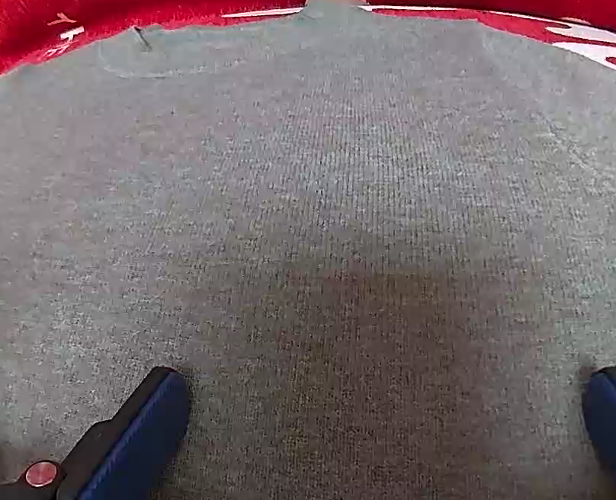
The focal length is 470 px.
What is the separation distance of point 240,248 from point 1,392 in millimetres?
91

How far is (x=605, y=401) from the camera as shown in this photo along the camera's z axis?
84 mm

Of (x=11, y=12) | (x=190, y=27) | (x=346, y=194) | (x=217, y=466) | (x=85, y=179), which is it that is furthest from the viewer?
(x=11, y=12)

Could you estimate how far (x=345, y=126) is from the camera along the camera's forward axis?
18.3cm

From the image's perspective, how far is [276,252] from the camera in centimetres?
14.1

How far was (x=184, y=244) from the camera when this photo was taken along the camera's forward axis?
5.84 inches

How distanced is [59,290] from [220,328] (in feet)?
0.207

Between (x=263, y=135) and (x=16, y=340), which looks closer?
(x=16, y=340)

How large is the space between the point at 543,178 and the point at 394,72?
95 millimetres

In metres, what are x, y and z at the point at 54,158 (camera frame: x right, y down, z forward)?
(-0.123, -0.042, 0.198)

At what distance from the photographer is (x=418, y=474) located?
0.093 meters

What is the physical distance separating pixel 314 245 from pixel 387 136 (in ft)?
0.200

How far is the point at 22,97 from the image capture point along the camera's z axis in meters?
0.256

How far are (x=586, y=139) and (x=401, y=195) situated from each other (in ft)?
0.285

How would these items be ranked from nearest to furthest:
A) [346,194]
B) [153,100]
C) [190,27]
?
1. [346,194]
2. [153,100]
3. [190,27]

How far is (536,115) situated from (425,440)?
0.481 ft

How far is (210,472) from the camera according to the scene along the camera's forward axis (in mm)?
99

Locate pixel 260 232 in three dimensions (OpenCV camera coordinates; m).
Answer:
(-0.015, -0.006, 0.147)

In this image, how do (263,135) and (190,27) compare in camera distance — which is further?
(190,27)

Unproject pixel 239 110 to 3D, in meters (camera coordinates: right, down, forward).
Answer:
(-0.032, -0.061, 0.201)

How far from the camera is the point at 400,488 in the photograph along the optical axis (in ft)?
0.300

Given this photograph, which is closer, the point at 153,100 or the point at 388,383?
the point at 388,383

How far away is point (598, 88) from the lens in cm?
19.3
